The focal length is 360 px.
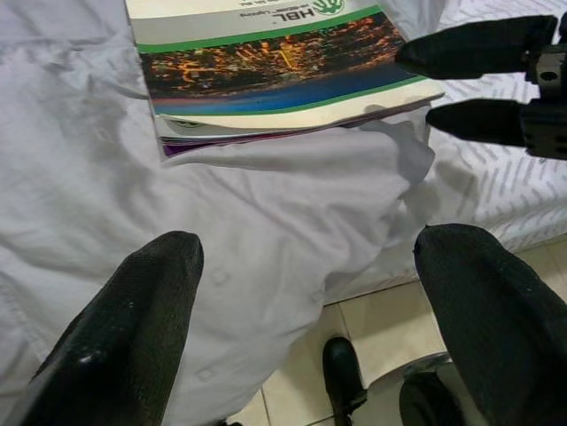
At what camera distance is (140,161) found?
20.5 cm

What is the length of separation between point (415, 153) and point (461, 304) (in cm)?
19.2

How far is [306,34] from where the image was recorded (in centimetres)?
28.5

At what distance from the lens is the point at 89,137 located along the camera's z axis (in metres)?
0.193

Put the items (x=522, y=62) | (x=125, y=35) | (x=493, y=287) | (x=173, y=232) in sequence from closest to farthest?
(x=493, y=287), (x=173, y=232), (x=522, y=62), (x=125, y=35)

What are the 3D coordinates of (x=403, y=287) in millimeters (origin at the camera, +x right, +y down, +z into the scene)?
(249, 159, 768)

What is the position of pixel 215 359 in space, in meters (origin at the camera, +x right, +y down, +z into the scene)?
(-0.044, 0.088, 0.215)

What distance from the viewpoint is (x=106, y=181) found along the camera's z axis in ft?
0.613

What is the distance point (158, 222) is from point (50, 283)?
2.43 inches

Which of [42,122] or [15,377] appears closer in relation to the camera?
[42,122]

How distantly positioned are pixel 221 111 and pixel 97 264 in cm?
11.9

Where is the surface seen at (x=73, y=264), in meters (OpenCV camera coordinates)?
(-0.110, 0.026, 0.181)

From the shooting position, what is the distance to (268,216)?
0.716ft

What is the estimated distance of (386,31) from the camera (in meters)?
0.289

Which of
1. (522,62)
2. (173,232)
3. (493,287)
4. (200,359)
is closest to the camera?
(493,287)

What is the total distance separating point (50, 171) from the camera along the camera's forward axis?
0.578 feet

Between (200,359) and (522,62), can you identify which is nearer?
(522,62)

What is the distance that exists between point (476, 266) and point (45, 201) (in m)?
0.189

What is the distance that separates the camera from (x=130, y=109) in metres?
0.219

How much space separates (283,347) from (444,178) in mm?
202

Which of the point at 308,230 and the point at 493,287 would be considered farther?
the point at 308,230

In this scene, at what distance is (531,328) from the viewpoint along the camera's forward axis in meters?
0.058

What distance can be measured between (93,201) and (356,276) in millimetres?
172
